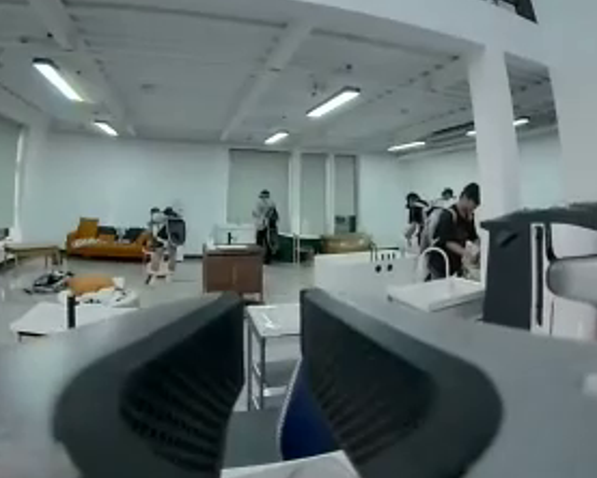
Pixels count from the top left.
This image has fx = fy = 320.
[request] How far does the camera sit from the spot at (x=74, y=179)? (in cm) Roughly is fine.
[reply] about 483 cm
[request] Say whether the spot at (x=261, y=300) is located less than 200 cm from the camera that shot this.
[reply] nope
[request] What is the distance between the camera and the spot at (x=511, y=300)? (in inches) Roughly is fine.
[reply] about 72 in
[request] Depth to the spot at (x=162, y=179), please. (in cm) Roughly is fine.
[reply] about 531 cm
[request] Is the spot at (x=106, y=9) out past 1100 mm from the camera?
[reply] yep
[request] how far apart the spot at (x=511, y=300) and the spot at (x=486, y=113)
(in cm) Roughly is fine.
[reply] about 140 cm
